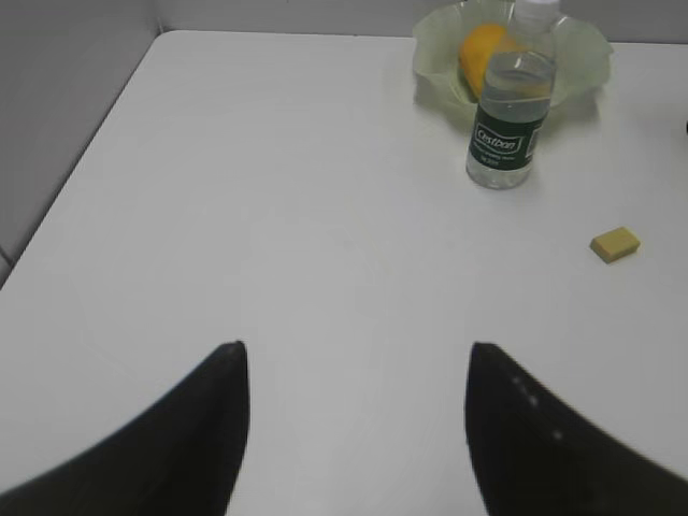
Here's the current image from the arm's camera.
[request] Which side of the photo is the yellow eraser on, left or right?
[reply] Right
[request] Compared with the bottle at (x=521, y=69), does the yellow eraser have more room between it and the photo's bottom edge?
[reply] No
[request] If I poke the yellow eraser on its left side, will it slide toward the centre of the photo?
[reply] No
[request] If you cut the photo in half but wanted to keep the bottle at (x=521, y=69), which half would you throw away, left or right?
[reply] Left
